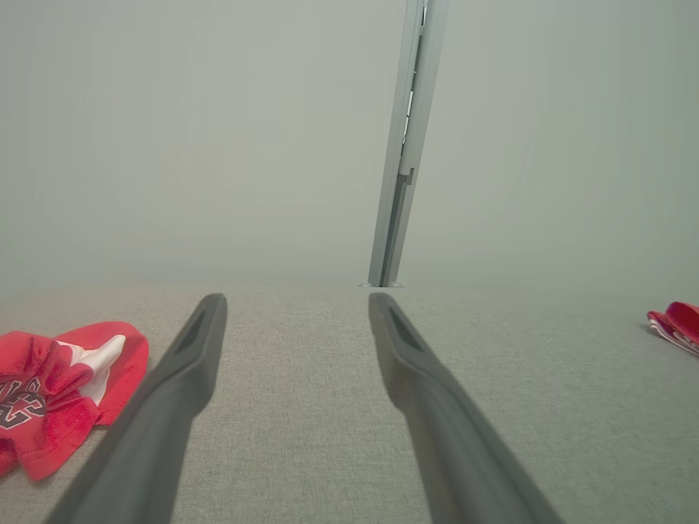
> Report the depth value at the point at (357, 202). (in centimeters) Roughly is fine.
76 cm from the camera.
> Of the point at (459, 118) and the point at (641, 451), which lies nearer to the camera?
The point at (641, 451) is closer.
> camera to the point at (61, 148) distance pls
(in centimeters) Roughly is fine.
61 cm from the camera.
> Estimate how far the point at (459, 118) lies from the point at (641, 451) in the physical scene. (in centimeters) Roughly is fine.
Looks like 62 cm.
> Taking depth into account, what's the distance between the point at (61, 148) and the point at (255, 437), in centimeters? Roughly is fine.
~68 cm
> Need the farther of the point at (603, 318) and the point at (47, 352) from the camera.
The point at (603, 318) is deeper.
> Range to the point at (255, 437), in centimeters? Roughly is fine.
Around 24 cm.
